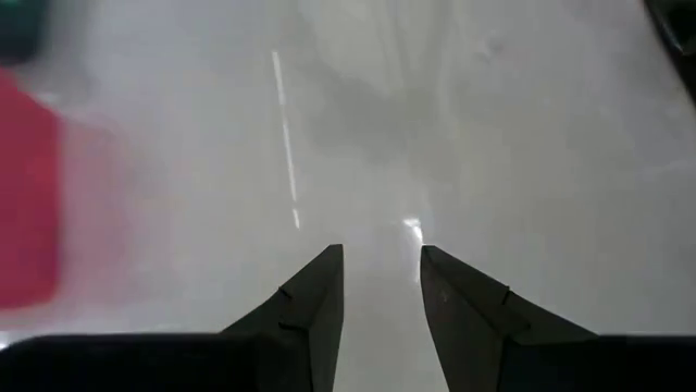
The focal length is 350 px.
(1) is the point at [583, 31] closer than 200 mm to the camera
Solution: No.
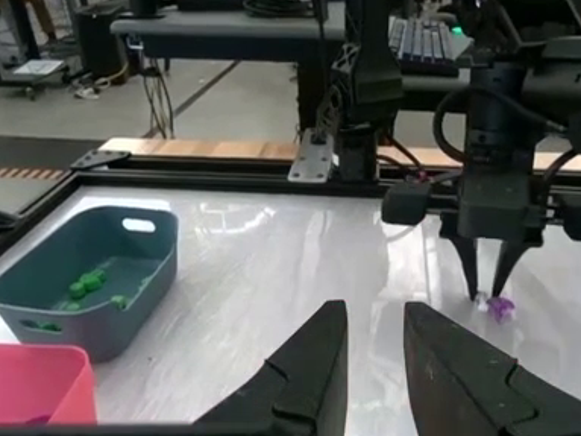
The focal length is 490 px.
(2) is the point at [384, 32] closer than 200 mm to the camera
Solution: No.
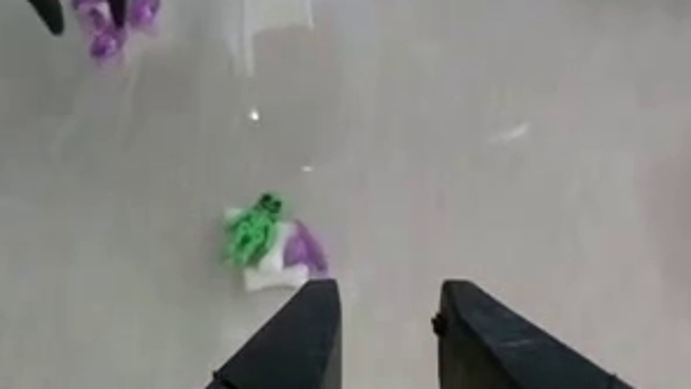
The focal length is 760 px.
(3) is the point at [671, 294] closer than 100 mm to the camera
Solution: No.
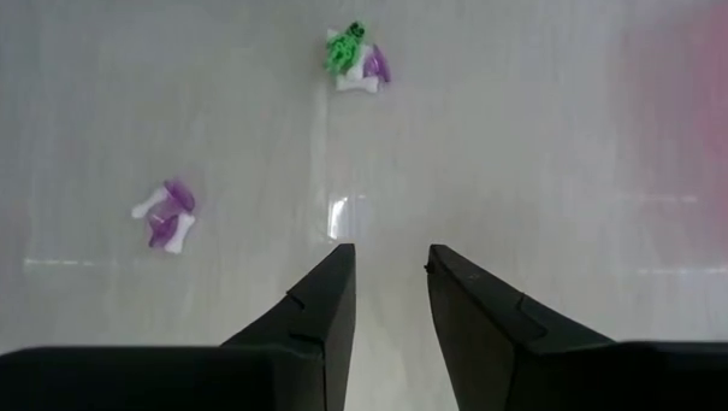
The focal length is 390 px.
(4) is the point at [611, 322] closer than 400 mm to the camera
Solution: Yes.
